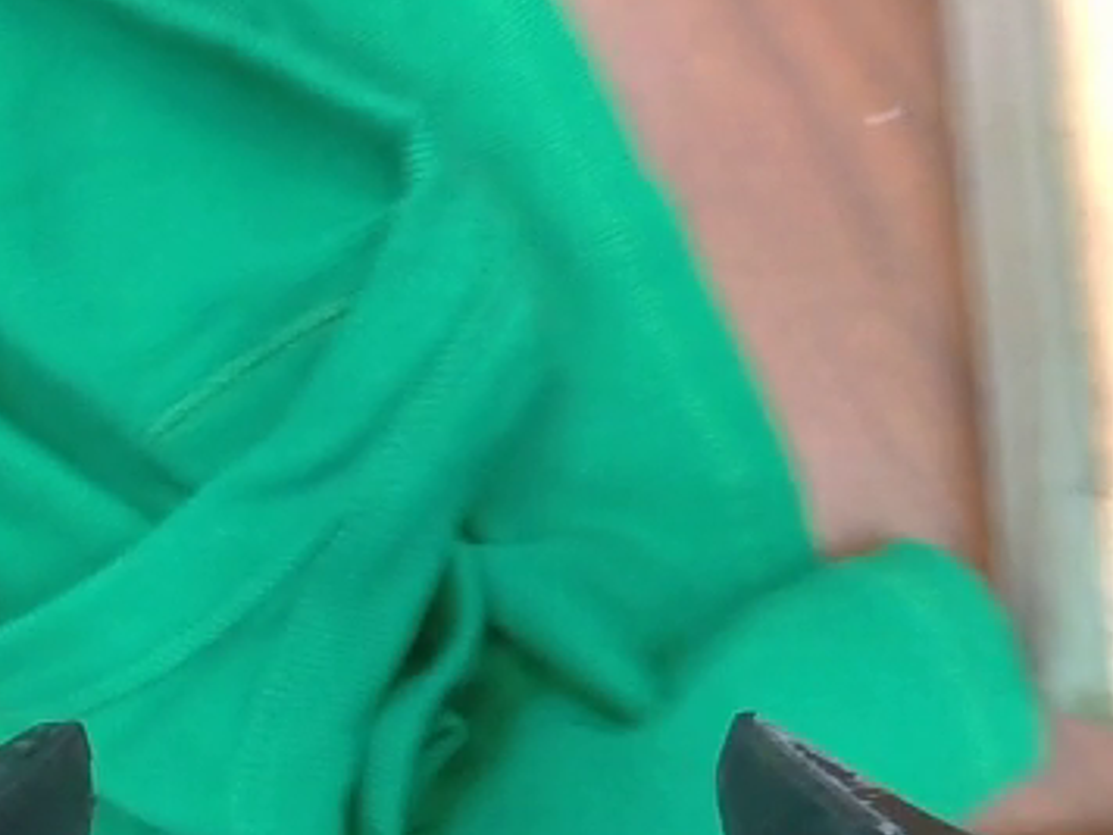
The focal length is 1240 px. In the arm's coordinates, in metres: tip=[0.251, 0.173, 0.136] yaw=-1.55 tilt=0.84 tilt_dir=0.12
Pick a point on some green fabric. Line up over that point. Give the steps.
Green fabric: pixel (142, 223)
Going straight down, the gripper lands at: (457, 675)
Gap right in the picture ≈ -0.062 m
Gap up in the picture ≈ 0.088 m
Picture right, in the arm's axes = (cos(yaw), sin(yaw)) = (cos(-1.55), sin(-1.55)) = (0.021, -1.000)
Picture up, in the arm's axes = (-sin(yaw), cos(yaw)) = (1.000, 0.021)
Move = gap right × picture right + gap up × picture up = -0.062 × (0.021, -1.000) + 0.088 × (1.000, 0.021) = (0.087, 0.064) m
New position = tip + move = (0.251, 0.173) + (0.087, 0.064) = (0.338, 0.237) m
Length of the move = √(0.087² + 0.064²) = 0.108 m
Lined up already (within 0.02 m)? 0.108 ≥ 0.02, so no
